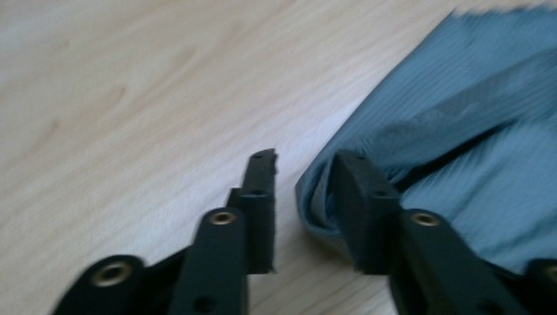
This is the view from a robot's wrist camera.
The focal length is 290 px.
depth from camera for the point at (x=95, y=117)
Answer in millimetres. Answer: 169 mm
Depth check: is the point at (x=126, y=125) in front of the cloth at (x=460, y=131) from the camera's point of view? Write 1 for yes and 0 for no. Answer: 0
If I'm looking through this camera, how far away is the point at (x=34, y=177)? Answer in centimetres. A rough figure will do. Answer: 16 cm
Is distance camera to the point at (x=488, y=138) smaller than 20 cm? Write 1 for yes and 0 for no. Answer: 1
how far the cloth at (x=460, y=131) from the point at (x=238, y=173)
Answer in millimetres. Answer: 106 mm
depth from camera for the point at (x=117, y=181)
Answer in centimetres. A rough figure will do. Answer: 15 cm
